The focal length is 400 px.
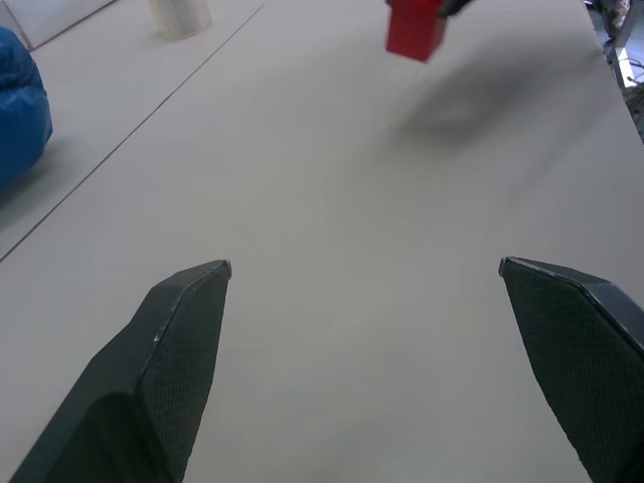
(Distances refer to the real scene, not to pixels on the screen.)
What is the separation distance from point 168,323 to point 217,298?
26 mm

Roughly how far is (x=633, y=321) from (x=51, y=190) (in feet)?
1.184

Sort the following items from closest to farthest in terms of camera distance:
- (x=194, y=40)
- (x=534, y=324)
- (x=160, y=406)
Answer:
(x=160, y=406) < (x=534, y=324) < (x=194, y=40)

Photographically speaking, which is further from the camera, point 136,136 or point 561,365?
point 136,136

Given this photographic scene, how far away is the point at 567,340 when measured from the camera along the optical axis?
0.074 m

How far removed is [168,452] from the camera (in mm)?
62

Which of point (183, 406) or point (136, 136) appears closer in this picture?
point (183, 406)

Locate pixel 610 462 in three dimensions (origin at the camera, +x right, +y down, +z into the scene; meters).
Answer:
(0.047, 0.036, 0.064)

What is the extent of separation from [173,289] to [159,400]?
0.021 m

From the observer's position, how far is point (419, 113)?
0.310 metres

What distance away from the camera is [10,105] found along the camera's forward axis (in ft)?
0.888

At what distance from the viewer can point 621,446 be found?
0.202ft

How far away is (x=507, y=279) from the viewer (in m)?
0.098

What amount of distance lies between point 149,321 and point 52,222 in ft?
0.874

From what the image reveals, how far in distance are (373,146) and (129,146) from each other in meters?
0.211

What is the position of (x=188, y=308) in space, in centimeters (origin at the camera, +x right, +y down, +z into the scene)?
(-2.5, 1.2, 7.3)

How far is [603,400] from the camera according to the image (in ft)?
0.214

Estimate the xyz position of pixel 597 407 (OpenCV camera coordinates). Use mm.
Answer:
(47, 28, 66)

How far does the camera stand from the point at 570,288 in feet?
0.242

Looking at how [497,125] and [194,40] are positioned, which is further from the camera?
[194,40]

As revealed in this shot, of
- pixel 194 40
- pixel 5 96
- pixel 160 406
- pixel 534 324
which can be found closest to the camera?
pixel 160 406

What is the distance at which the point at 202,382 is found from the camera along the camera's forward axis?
0.077 metres
